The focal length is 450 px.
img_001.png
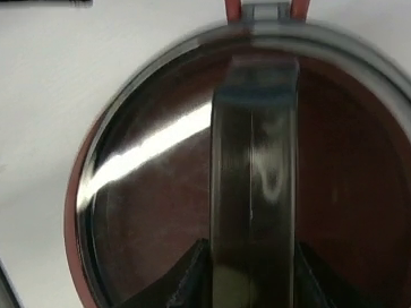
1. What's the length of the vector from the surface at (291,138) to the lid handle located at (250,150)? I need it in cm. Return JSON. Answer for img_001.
{"estimate_cm": 1.1}
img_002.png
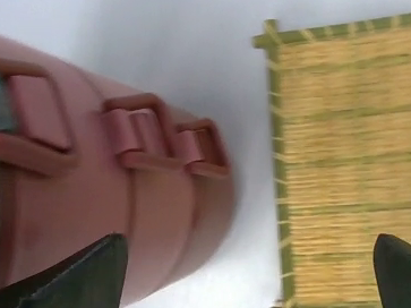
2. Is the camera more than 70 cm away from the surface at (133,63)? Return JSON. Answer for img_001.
{"estimate": false}
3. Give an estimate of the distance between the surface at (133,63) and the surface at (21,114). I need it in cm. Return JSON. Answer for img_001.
{"estimate_cm": 12.4}
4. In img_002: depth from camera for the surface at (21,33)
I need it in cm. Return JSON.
{"estimate_cm": 44.1}
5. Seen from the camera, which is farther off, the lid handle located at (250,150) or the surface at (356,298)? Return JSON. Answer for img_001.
{"estimate": "lid handle located at (250,150)"}
